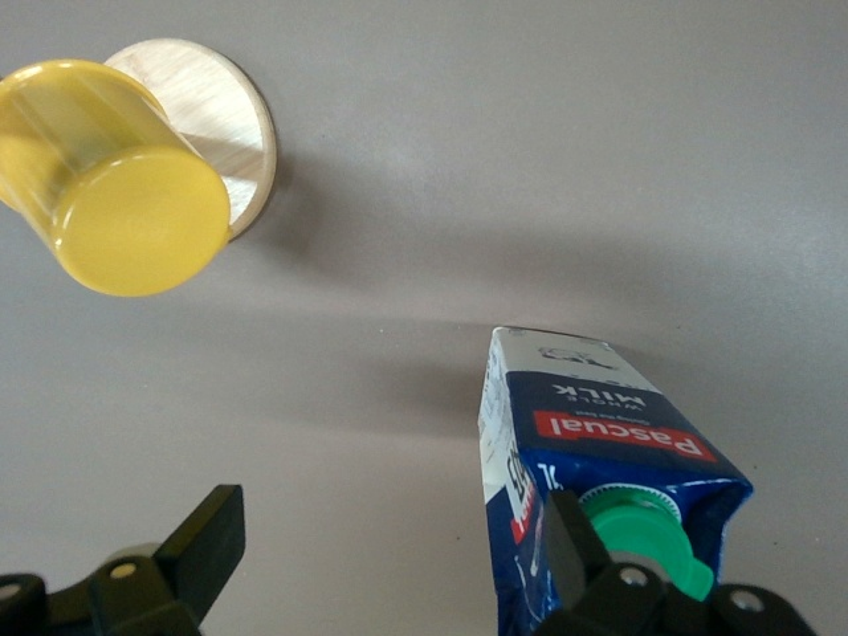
**After rotating the picture a whole turn, is the wooden disc at pixel (212, 100) on the left or right of the milk at pixel (603, 423)?**
left

**If the wrist camera were remounted upside down, on which side of the gripper would the yellow cup at pixel (113, 186) show up in its photos, left or right?**
right

**To line the milk at pixel (603, 423) up vertically with the yellow cup at pixel (113, 186) in the picture, must the milk at pixel (603, 423) slide to the right?**
no

**On which side should I place a label so it stays clear of the wooden disc at pixel (212, 100), right or left?**
right

**Were both items moved onto the same ray from the camera without changing their distances, which would be the occluder, the wooden disc at pixel (212, 100) or the yellow cup at pixel (113, 186)?**
the yellow cup

**Would the milk at pixel (603, 423) need a longer hook than the wooden disc at pixel (212, 100) to pull it in to the camera?**
no

